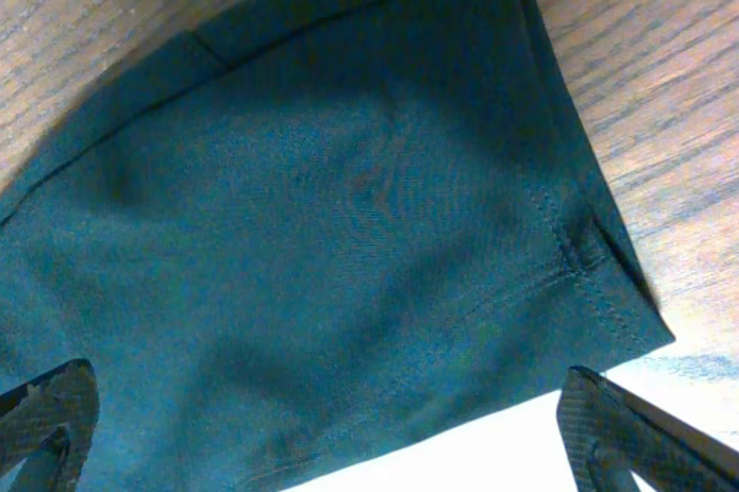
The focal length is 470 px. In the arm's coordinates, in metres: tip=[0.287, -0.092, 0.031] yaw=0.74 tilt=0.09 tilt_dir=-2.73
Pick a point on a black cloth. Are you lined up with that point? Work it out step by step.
Black cloth: pixel (307, 229)
Spot straight below the gripper: (340, 291)
Gap right in the image ≈ -0.009 m
Gap up in the image ≈ 0.019 m
Image right, in the arm's axes = (cos(yaw), sin(yaw)) = (cos(0.74), sin(0.74)) = (0.738, 0.674)
Image up, in the arm's axes = (-sin(yaw), cos(yaw)) = (-0.674, 0.738)
Move = gap right × image right + gap up × image up = -0.009 × (0.738, 0.674) + 0.019 × (-0.674, 0.738) = (-0.019, 0.008) m
Target = tip + move = (0.287, -0.092) + (-0.019, 0.008) = (0.268, -0.084) m
Length of the move = √((-0.019)² + 0.008²) = 0.021 m
Lined up (within 0.02 m)? 0.021 ≥ 0.02, so no
